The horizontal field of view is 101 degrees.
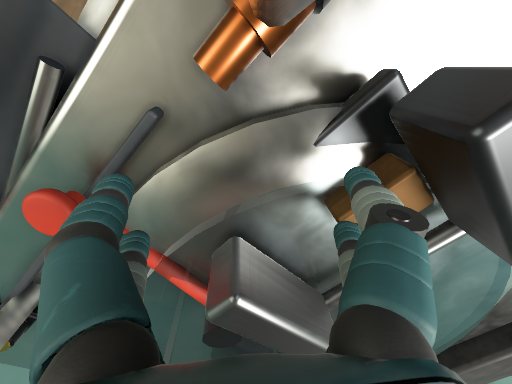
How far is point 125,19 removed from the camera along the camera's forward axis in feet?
0.41

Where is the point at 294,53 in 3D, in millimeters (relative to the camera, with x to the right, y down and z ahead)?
(26, -93, 143)

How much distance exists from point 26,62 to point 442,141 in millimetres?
258

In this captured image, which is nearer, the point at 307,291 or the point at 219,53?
the point at 219,53

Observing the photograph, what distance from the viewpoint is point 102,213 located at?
0.253ft

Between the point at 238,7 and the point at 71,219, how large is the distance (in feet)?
0.35

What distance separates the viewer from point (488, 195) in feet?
0.31

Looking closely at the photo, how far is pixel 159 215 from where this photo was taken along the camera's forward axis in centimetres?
16.8

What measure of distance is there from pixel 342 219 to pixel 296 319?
0.246 ft

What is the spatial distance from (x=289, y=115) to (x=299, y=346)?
160mm

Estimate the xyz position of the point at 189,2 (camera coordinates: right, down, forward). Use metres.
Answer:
(-0.039, -0.112, 0.125)

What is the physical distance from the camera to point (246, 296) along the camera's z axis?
0.12 meters

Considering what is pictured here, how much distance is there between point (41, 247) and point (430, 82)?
0.33 metres

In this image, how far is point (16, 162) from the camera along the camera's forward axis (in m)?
0.17

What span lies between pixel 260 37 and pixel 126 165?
140 millimetres

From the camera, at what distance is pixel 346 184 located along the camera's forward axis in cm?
11.5

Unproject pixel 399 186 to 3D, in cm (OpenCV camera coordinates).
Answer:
(9.2, -0.4, 13.6)

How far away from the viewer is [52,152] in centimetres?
16.2

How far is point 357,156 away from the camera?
154mm

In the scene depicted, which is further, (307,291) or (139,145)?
(307,291)

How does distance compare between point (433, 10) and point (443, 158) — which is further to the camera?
point (433, 10)

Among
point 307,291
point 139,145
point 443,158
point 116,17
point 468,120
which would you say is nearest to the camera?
point 468,120

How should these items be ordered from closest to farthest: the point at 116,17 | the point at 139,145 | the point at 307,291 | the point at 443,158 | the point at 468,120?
the point at 468,120 < the point at 443,158 < the point at 116,17 < the point at 139,145 < the point at 307,291
